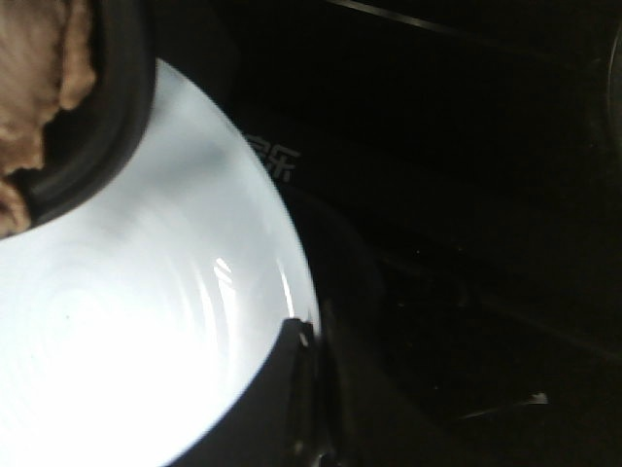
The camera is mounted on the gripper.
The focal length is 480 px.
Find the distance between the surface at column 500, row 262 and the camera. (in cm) 18.9 cm
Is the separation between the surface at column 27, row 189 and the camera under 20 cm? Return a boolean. True
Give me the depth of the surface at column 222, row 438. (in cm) 6.8 cm
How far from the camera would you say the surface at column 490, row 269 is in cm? 19.0 cm
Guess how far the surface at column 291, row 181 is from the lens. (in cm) 20.8 cm
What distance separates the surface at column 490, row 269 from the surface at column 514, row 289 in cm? 1.2 cm
